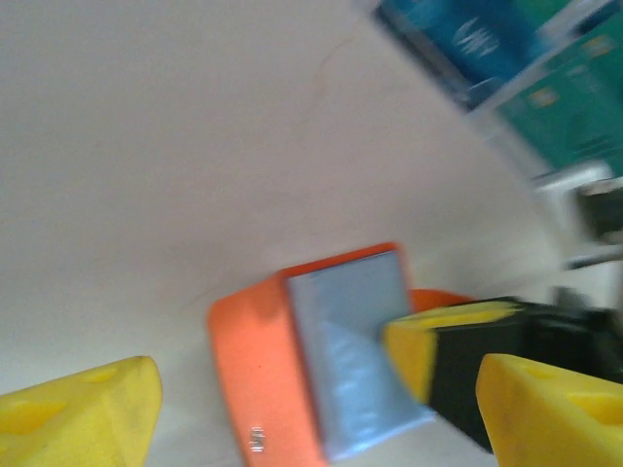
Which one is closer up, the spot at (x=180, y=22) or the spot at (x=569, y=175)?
The closer one is the spot at (x=569, y=175).
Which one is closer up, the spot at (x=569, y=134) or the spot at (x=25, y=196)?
The closer one is the spot at (x=25, y=196).
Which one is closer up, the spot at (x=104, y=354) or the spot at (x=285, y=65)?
The closer one is the spot at (x=104, y=354).
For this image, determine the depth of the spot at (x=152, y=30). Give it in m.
I'd say 0.190 m.
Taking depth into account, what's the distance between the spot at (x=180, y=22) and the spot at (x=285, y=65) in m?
I'd say 0.057 m.
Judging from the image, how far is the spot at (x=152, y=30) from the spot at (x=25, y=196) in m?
Best guess: 0.100 m.
